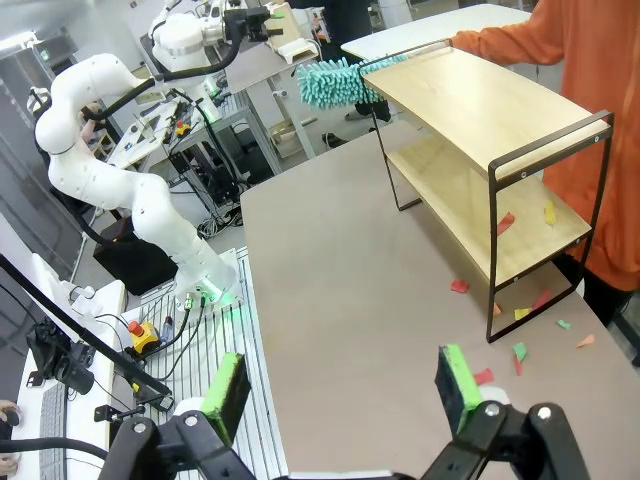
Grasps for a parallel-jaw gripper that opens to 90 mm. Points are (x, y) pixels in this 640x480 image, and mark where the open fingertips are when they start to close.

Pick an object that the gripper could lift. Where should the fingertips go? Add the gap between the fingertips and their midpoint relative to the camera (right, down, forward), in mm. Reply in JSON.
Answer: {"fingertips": [[513, 146], [533, 164]], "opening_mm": 40, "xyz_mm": [219, -99, 333]}

